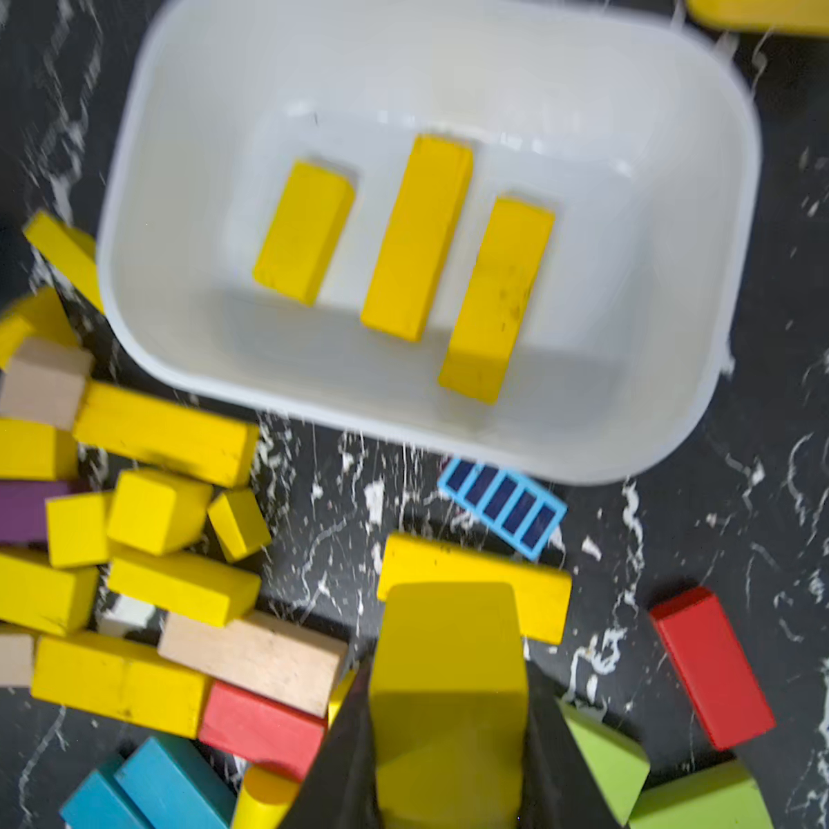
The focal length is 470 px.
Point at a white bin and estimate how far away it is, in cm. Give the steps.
Location: (150, 180)
Edges: (116, 147), (740, 278)
Size in pixels = √((740 - 116)² + (278 - 147)²) = 638 px
Actual size ≈ 24.7 cm
Depth = focal length · actual size / size in pixels = 470 · 24.7 / 638 = 18.2 cm
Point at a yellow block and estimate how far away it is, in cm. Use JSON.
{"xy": [449, 631], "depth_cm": 8.4}
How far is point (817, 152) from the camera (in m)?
0.23
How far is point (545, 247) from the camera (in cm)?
23.5
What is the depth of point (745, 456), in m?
0.23
